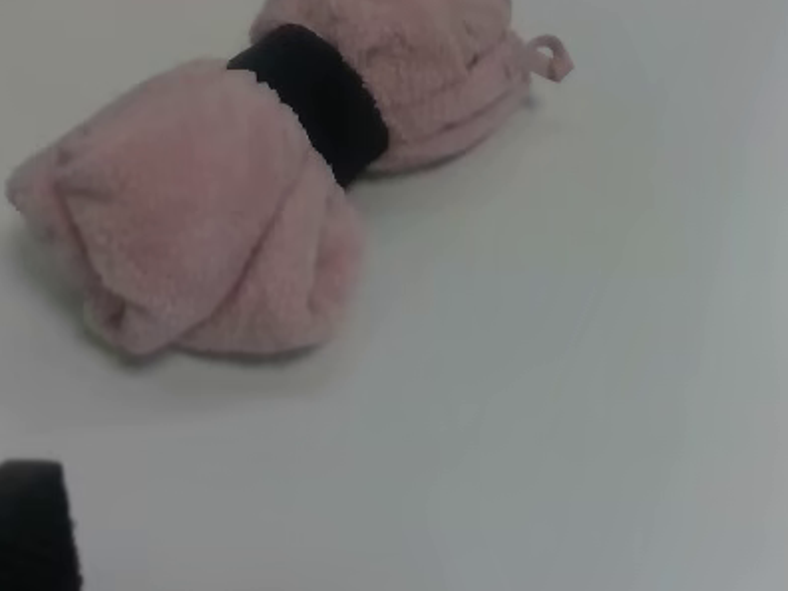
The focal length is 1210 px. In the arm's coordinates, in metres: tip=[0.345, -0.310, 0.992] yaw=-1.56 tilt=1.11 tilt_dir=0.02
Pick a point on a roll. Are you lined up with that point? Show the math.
Roll: pixel (279, 132)
Spot straight below the gripper: below the image
Gap right in the image ≈ -0.079 m
Gap up in the image ≈ 0.231 m
Image right, in the arm's axes = (cos(yaw), sin(yaw)) = (cos(-1.56), sin(-1.56)) = (0.011, -1.000)
Image up, in the arm's axes = (-sin(yaw), cos(yaw)) = (1.000, 0.011)
Move = gap right × image right + gap up × image up = -0.079 × (0.011, -1.000) + 0.231 × (1.000, 0.011) = (0.230, 0.082) m
Goal = tip + move = (0.345, -0.310) + (0.230, 0.082) = (0.575, -0.228) m
Distance to move = √(0.230² + 0.082²) = 0.244 m
Lined up (within 0.02 m)? 0.244 ≥ 0.02, so no
